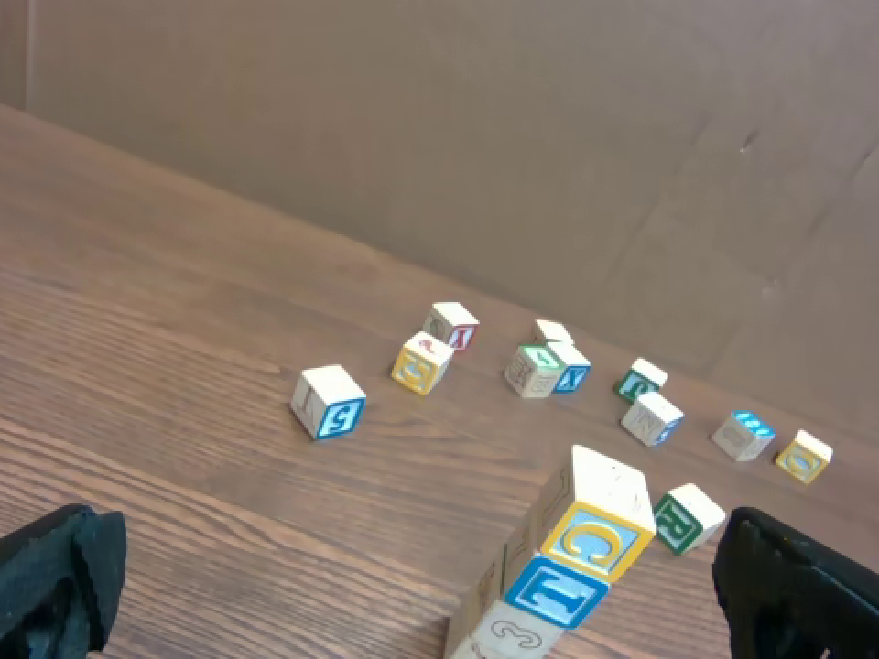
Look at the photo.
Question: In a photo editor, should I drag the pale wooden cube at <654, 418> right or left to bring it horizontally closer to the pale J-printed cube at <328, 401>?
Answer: Left.

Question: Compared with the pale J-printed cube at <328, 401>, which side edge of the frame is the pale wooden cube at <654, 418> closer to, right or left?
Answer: Right.

